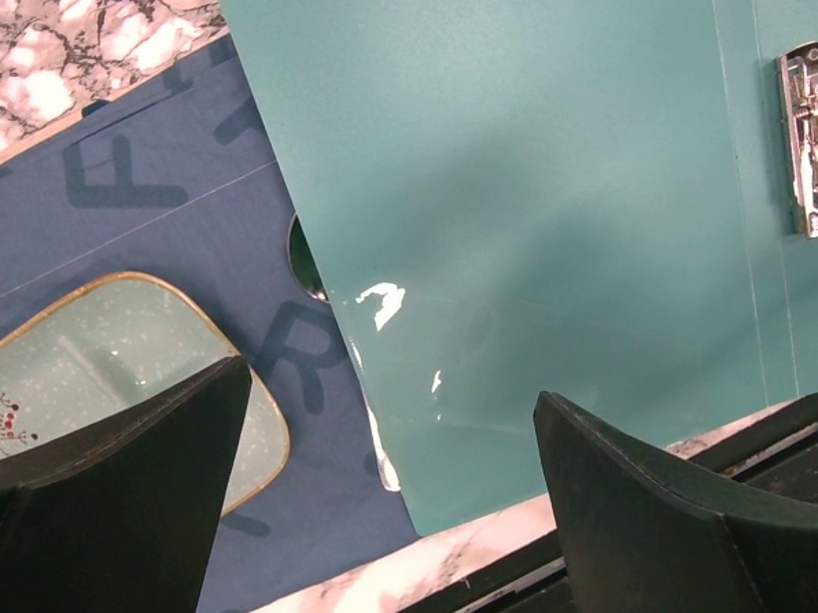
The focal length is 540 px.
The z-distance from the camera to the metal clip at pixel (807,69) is 27.9 cm.
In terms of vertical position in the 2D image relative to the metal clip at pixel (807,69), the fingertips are further down.
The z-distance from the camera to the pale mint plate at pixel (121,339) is 27.9 cm.
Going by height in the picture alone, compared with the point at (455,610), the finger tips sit higher.
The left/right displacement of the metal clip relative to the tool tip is 21.6 cm right.
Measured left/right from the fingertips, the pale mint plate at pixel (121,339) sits 14.3 cm left.
